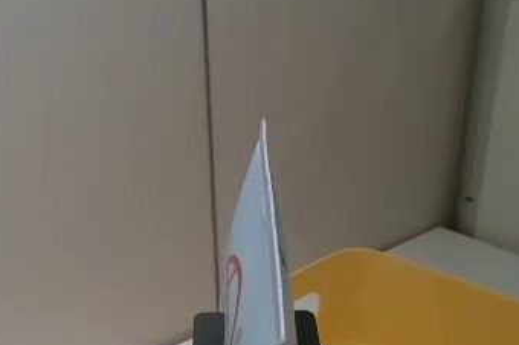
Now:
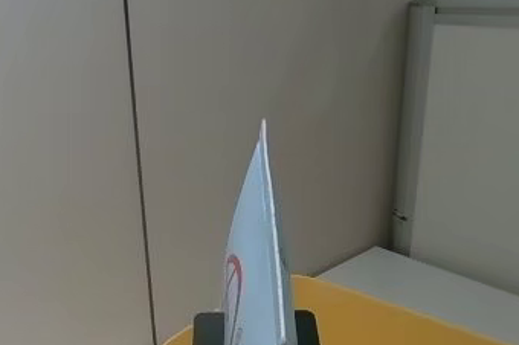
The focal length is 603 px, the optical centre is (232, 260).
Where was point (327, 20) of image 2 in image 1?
out of view
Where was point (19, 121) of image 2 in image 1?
[99, 91]
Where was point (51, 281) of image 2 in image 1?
[123, 248]
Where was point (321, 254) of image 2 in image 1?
[383, 232]
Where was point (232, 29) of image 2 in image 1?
[305, 3]
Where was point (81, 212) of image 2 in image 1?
[154, 182]
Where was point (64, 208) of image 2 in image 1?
[139, 177]
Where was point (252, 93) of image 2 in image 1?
[322, 68]
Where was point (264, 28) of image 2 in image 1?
[336, 2]
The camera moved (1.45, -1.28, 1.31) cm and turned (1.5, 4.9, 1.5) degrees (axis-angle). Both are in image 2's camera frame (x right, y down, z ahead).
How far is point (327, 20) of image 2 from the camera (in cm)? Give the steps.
Same point in image 1: out of view, so can't triangulate
Depth ~ 70.4 cm
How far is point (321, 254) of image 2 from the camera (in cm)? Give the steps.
Same point in image 1: (383, 232)
Lens distortion: small
With the camera's turn undone = (383, 232) rotated by (-1.5, -4.9, -1.5) degrees = (329, 245)
Parallax in y = 245 - 254 = -9 px, too small to triangulate
Depth ~ 88.3 cm
